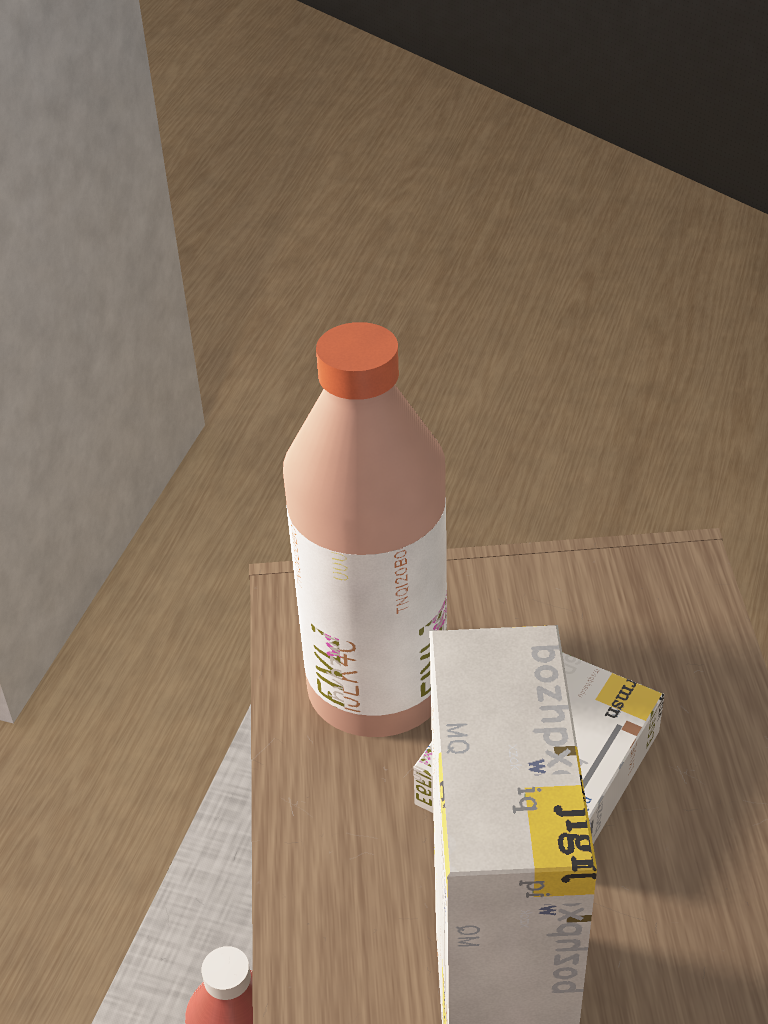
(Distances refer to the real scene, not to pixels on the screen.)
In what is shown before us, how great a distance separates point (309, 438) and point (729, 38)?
321.0 centimetres

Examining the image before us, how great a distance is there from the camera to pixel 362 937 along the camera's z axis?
562mm

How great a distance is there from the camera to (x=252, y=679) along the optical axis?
2.167 feet

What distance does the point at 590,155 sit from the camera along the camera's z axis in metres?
3.858

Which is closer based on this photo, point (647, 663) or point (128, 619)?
point (647, 663)

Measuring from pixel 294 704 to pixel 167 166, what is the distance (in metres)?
3.447

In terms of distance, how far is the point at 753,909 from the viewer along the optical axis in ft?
1.853

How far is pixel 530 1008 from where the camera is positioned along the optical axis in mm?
429

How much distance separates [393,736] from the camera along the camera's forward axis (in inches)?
24.94

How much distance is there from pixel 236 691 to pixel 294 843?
1.964 m

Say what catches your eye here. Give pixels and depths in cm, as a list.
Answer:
- bottle (367, 539): 55.2 cm

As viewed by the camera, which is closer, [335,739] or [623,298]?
[335,739]

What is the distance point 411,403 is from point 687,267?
82.6cm

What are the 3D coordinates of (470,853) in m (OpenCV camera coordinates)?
(0.023, 0.091, 0.385)

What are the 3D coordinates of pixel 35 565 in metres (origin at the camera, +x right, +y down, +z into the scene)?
(-0.595, 0.091, 2.468)

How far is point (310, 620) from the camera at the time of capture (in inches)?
23.64

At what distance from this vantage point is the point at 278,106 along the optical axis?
4125mm

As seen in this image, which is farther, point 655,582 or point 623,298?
point 623,298
